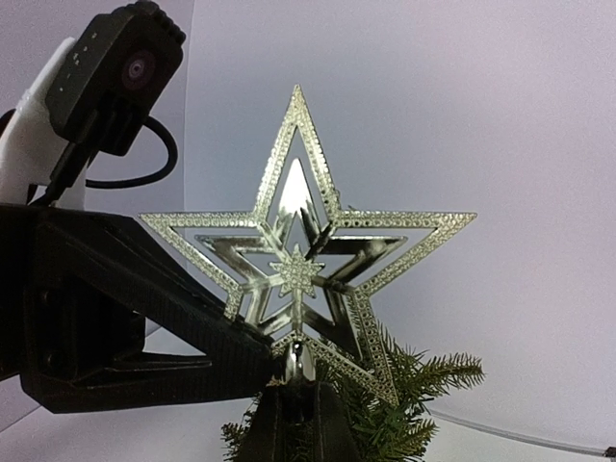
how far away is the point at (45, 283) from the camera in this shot 73 mm.
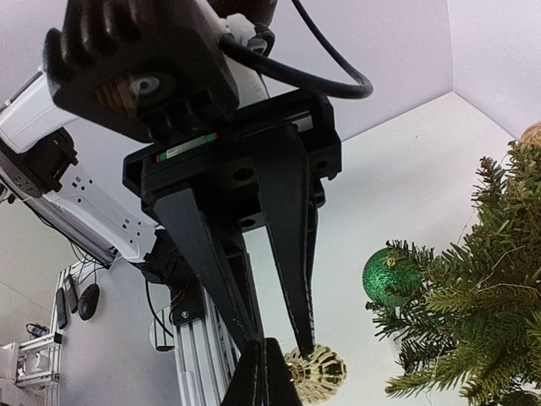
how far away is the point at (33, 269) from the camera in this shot 1187 mm.
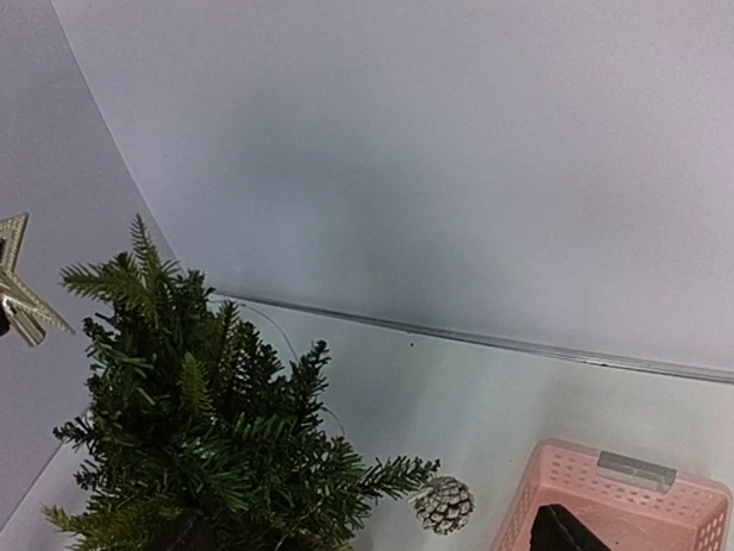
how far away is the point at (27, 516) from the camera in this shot 562 mm.
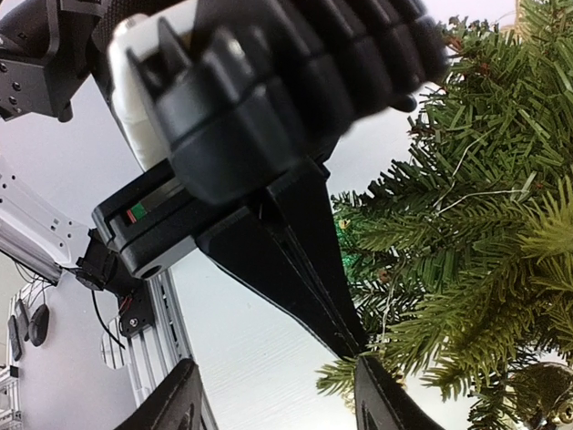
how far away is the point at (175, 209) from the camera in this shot 93 mm.
